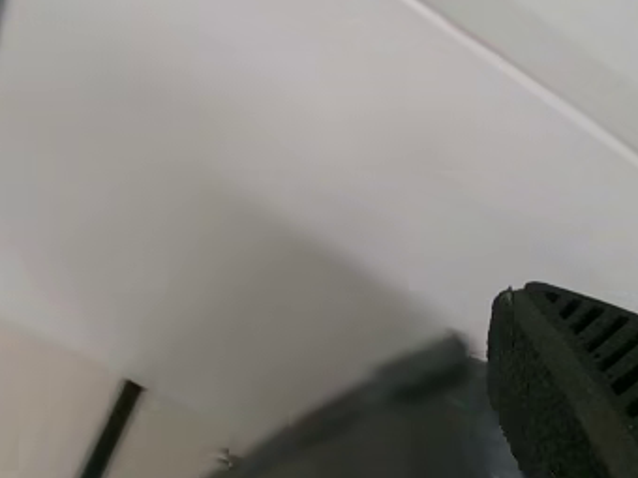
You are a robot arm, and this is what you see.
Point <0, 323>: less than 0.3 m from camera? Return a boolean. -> false
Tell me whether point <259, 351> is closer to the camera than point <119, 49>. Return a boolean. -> false
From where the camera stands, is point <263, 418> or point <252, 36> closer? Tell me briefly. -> In the comparison between point <263, 418> and point <252, 36>, the closer to the camera is point <252, 36>.
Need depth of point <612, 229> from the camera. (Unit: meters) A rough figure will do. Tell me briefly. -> Along the camera's viewing axis, point <612, 229> is 0.34 m out.
